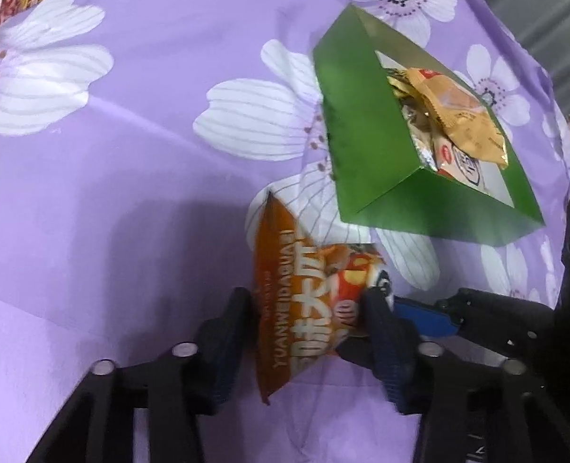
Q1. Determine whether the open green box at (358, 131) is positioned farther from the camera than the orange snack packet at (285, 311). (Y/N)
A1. Y.

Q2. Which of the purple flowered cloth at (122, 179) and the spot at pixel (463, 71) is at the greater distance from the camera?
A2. spot at pixel (463, 71)

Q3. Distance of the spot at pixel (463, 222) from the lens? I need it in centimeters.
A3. 20.5

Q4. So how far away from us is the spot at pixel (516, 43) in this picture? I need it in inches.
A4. 13.9

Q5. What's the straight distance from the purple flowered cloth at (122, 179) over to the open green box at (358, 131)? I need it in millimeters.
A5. 144

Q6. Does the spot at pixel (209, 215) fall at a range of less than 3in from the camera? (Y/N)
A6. N.

